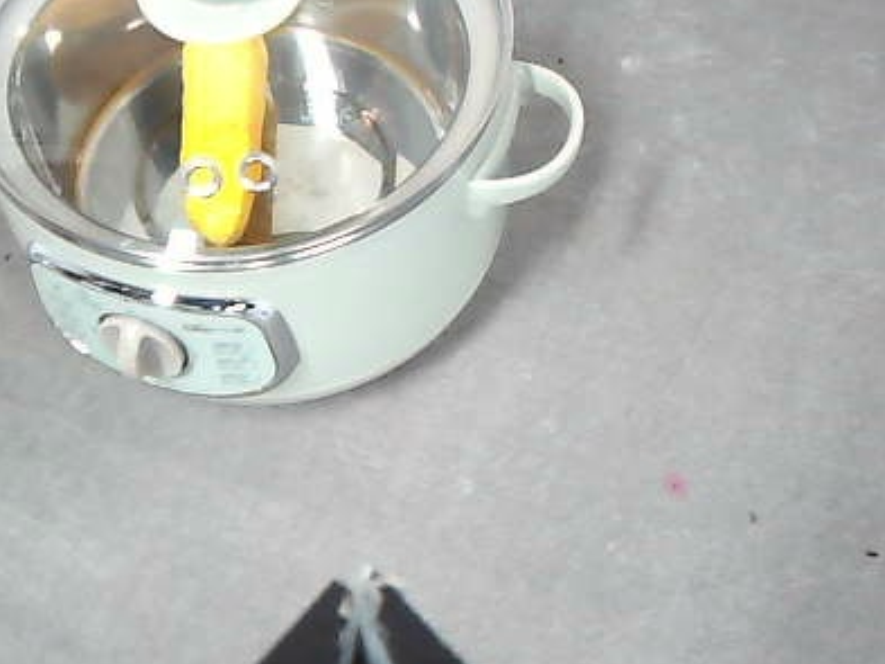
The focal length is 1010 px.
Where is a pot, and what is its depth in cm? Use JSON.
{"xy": [399, 84], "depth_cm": 49.6}
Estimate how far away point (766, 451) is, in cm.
48.5
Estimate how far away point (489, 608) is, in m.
0.462
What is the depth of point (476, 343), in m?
0.521
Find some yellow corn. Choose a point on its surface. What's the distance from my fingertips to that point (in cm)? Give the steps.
Where the fingertips would meet: at (377, 652), depth ≈ 12.3 cm
Yellow corn: at (224, 75), depth ≈ 46.5 cm
Forward = object depth − fingertip depth = 46.5 − 12.3 = 34.2 cm
Right of the fingertips ≈ -6.7 cm
Down from the fingertips ≈ -18.2 cm
Straight-line distance = √(forward² + right² + down²) = √(34.2² + (-6.7)² + (-18.2)²) = 39.3 cm
